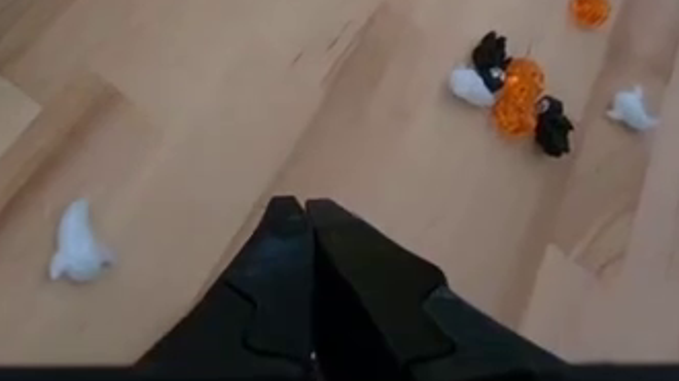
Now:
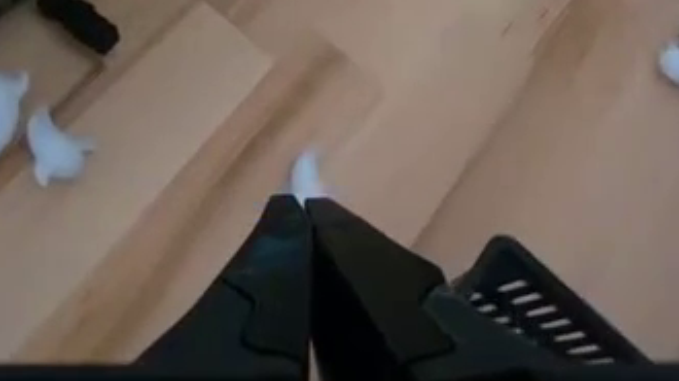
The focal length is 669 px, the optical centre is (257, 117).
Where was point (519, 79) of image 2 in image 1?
[310, 109]
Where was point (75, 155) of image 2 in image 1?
out of view
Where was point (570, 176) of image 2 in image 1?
[365, 203]
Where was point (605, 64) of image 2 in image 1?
[397, 89]
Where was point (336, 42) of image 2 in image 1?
[112, 82]
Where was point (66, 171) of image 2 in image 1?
out of view
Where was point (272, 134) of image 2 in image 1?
[38, 187]
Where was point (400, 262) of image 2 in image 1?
on the gripper
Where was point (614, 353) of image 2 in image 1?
out of view
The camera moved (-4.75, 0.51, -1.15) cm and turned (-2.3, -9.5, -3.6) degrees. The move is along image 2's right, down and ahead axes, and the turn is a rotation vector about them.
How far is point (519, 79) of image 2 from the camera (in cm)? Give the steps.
Same point in image 1: (310, 109)
Lens distortion: small
Without the rotation = (310, 109) rotated by (2.3, 9.5, 3.6) degrees = (426, 88)
Disparity in x = 426 - 519 = -93 px
Pixels from centre = 426 - 257 = 169 px
Depth = (focal length * move right - pixels from centre * move ahead) / disparity = (669 * (-4.75) - 169 * (-1.15)) / (-93) = (-3177.75 - (-194.35)) / (-93) = -2983.4 / (-93) = 32.1 cm
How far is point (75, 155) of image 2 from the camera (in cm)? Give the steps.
Same point in image 1: out of view, so can't triangulate
Estimated depth ~ 24.6 cm
